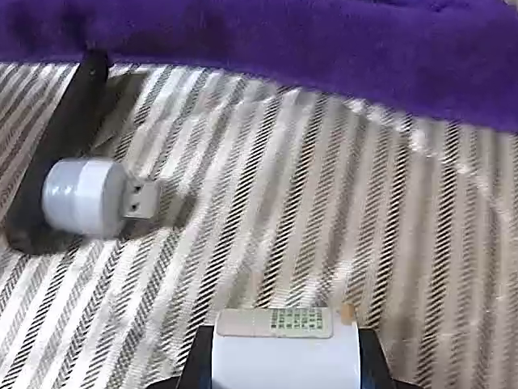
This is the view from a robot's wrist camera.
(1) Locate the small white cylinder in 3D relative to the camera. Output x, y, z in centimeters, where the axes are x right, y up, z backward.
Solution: (0.0, -3.2, -9.6)
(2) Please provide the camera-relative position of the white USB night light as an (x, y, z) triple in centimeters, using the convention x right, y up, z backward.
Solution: (-5.5, 0.7, -13.5)
